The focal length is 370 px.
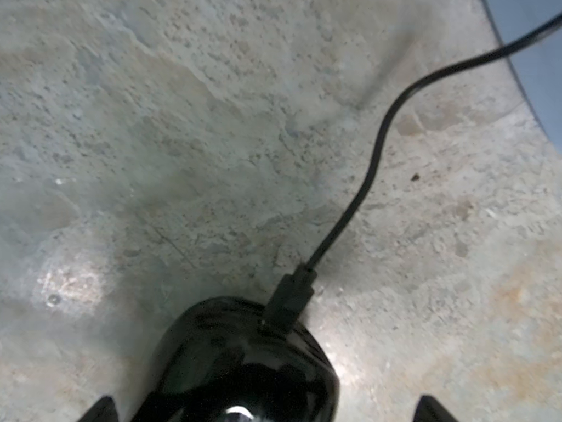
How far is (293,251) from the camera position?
11.6cm

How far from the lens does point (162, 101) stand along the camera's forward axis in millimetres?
97

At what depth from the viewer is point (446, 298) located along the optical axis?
0.133 metres

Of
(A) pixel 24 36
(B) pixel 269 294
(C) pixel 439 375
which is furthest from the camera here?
(C) pixel 439 375

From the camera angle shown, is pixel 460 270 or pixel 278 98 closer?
pixel 278 98

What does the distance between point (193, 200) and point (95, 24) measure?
0.049m

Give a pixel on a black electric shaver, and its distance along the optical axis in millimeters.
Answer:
(243,412), 86 millimeters

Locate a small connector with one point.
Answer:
(290, 298)

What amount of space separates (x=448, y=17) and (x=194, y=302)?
4.31 inches

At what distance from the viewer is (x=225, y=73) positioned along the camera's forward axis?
0.099 m

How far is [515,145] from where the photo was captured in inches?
4.87

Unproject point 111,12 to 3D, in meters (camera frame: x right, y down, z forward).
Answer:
(-0.043, -0.047, 0.090)

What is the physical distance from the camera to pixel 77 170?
0.097 m

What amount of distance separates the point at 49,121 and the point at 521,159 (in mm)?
144

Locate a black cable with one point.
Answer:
(378,152)

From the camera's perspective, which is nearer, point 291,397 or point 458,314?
point 291,397

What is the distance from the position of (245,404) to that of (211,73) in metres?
0.079

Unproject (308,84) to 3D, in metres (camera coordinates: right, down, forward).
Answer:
(0.008, -0.034, 0.105)

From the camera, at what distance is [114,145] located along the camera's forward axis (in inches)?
3.83

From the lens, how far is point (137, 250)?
0.346ft
